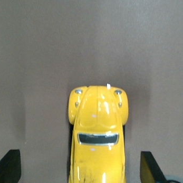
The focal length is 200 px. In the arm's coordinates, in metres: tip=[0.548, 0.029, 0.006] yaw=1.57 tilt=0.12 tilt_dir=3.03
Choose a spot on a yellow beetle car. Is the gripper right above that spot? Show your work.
Yellow beetle car: pixel (97, 151)
Going straight down, the gripper lands at: (82, 155)
Offset right in the picture: about 0.012 m
Offset up in the picture: about 0.011 m
Picture right, in the arm's axes = (cos(yaw), sin(yaw)) = (cos(1.57), sin(1.57)) = (0.001, 1.000)
Picture up, in the arm's axes = (-sin(yaw), cos(yaw)) = (-1.000, 0.001)
Move = offset right * picture right + offset up * picture up = 0.012 * (0.001, 1.000) + 0.011 * (-1.000, 0.001) = (-0.011, 0.012) m
New position = tip + move = (0.548, 0.029) + (-0.011, 0.012) = (0.537, 0.041) m
Length of the move = sqrt((-0.011)^2 + 0.012^2) = 0.016 m
Lined up (within 0.02 m)? 0.016 < 0.02, so yes
